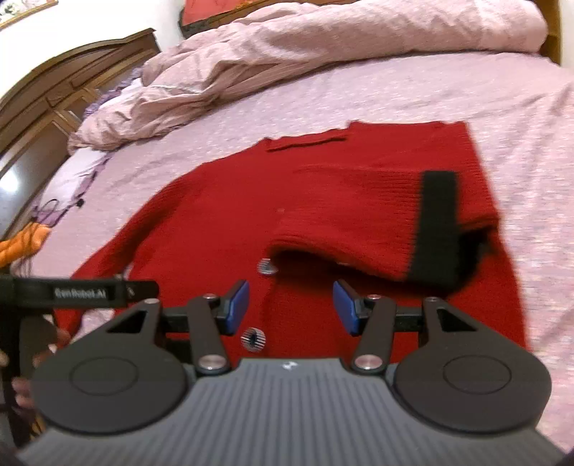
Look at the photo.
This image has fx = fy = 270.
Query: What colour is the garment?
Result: It is red, with a black cuff.
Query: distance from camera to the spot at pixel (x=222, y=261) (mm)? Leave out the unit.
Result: 278
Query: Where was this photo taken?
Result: It was taken over a bed, in what looks like a bedroom.
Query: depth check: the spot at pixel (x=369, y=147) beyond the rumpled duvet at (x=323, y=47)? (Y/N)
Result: N
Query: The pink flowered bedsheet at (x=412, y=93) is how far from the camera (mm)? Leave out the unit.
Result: 410
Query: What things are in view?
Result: A partly folded garment, a patterned sheet, a bunched-up cover, a wooden bed frame and a black gripper with blue-tipped fingers.
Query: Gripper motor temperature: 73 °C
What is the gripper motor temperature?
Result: 73 °C
